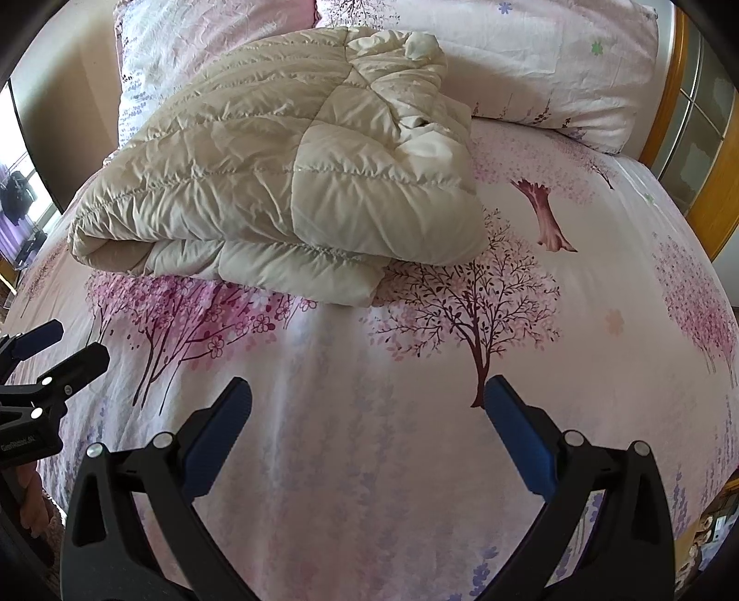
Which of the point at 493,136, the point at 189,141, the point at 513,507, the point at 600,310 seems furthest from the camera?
the point at 493,136

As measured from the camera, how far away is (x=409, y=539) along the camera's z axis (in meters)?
0.08

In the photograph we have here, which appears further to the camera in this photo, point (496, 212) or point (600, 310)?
point (496, 212)

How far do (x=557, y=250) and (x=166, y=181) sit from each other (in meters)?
0.23

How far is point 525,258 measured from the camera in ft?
0.50

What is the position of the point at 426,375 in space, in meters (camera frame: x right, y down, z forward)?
(0.025, 0.031, 0.115)

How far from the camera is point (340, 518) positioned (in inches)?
3.21

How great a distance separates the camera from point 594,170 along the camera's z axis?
0.24 meters

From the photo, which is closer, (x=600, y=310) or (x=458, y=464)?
(x=458, y=464)

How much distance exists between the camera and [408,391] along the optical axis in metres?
0.11

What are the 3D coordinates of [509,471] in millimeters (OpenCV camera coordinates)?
(58, 68, 90)

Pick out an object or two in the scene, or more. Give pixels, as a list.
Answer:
- window (18, 194)

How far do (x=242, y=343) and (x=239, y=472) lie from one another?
0.193 feet

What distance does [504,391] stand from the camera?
90 mm

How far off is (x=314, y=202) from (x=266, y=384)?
7.6cm

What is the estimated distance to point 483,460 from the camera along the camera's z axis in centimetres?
9.4

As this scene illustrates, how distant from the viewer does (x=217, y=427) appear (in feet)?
0.24

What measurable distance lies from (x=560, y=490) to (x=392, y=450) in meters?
0.07
